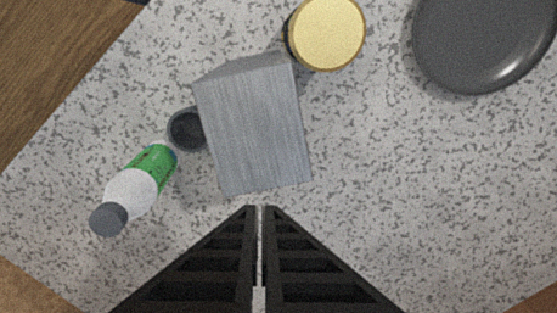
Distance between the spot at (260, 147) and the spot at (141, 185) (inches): 7 inches
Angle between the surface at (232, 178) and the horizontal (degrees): 0°
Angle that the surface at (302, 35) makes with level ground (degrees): 0°
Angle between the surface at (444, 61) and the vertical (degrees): 88°
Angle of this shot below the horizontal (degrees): 67°
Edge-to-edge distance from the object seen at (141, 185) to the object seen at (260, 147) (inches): 4 inches
